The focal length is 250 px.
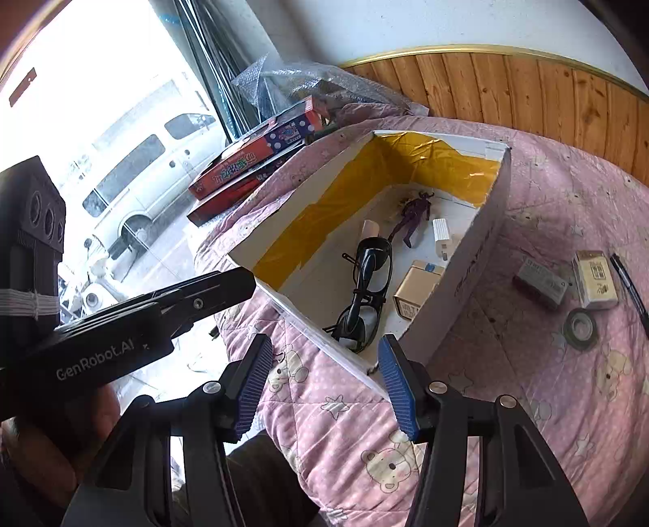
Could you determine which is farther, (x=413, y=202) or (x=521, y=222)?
(x=413, y=202)

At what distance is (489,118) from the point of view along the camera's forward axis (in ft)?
1.526

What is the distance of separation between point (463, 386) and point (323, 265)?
10.19 inches

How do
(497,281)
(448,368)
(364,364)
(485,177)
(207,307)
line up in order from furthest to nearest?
1. (485,177)
2. (497,281)
3. (448,368)
4. (364,364)
5. (207,307)

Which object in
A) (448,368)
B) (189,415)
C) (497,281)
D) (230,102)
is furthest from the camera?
(230,102)

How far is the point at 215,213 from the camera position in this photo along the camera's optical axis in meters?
0.704

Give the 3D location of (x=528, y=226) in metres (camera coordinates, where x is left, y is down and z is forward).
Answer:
(-0.296, -0.070, 0.267)

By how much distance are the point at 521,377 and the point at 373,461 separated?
0.167m

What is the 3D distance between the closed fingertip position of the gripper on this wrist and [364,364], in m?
0.028

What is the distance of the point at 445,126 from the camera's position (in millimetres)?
534

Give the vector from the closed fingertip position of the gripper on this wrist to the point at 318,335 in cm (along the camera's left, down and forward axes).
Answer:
(0.5, 0.3, 3.3)

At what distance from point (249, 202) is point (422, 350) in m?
0.558

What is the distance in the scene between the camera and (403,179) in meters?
0.398

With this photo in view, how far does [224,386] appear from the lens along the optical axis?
0.077m

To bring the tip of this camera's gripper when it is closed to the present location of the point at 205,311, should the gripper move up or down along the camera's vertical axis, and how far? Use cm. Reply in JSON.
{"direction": "up", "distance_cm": 1.9}

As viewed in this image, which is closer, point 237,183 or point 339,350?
point 339,350

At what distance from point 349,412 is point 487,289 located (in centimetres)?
20.9

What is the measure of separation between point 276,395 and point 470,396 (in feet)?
0.704

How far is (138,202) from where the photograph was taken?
10.990 ft

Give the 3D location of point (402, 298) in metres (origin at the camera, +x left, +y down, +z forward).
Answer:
(-0.078, 0.023, 0.241)

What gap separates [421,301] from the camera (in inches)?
9.05

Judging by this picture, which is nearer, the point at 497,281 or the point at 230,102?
the point at 497,281

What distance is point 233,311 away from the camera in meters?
0.396

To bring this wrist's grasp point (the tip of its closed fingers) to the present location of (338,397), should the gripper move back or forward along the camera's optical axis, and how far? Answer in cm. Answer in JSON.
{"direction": "forward", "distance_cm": 11.3}

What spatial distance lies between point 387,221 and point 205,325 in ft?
5.486

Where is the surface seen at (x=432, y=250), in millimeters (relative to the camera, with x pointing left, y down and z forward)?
(-148, -34, 319)

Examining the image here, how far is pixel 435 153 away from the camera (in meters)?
0.311
